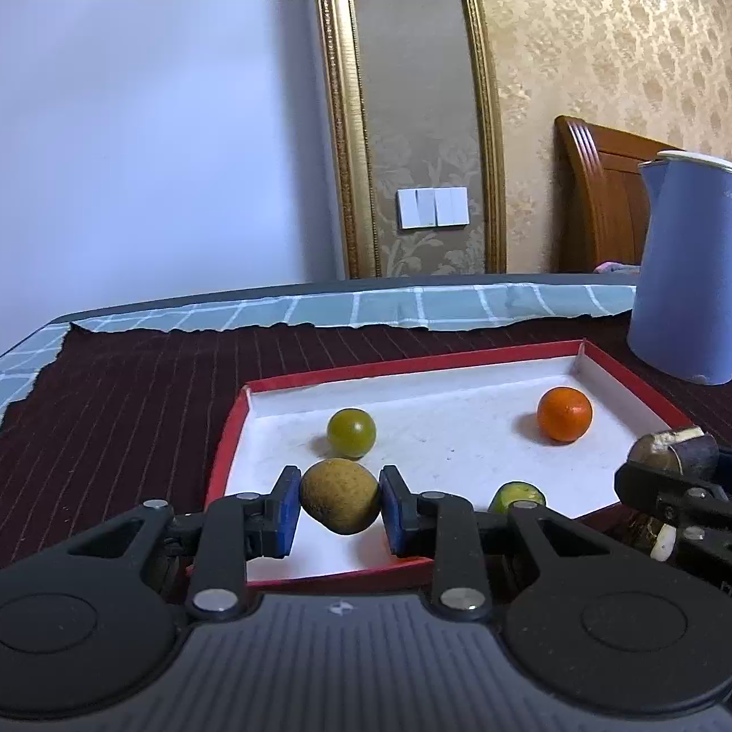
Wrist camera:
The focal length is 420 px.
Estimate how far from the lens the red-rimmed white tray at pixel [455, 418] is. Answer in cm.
32
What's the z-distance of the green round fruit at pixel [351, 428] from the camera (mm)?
277
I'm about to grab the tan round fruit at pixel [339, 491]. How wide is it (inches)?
1
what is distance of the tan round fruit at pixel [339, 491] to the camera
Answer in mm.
133
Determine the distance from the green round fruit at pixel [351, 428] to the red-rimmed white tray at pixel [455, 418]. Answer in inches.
4
